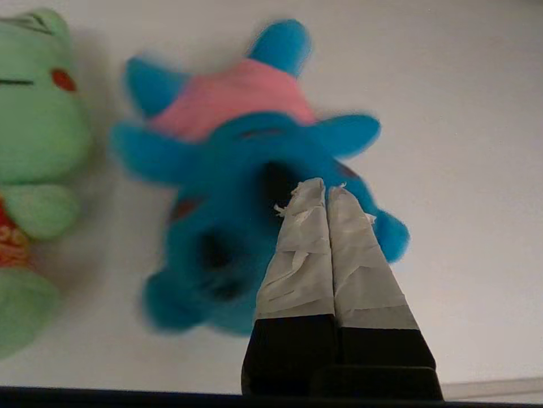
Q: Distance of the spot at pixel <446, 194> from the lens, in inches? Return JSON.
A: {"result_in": 11.8}
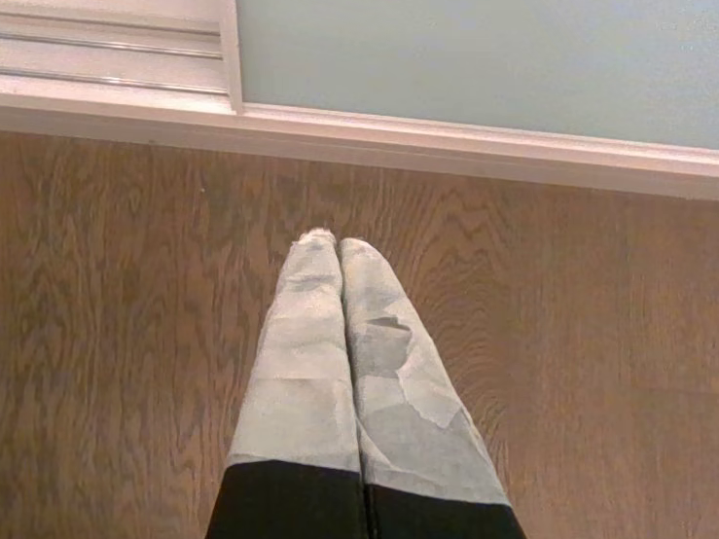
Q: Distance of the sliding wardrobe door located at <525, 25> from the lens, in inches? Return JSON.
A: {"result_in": 19.5}
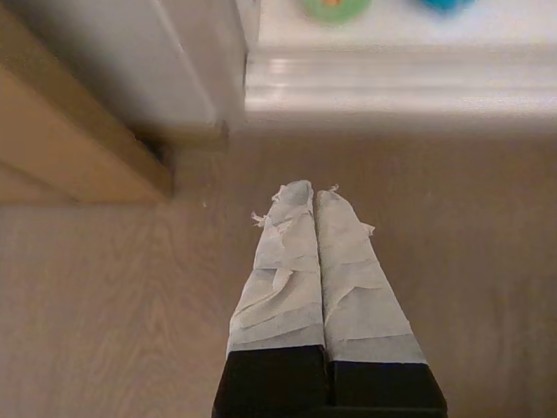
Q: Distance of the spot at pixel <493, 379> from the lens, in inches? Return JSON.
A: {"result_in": 24.6}
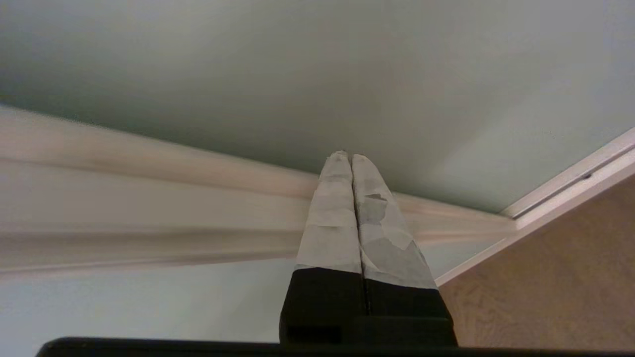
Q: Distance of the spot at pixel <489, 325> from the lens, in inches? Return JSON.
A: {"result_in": 25.6}
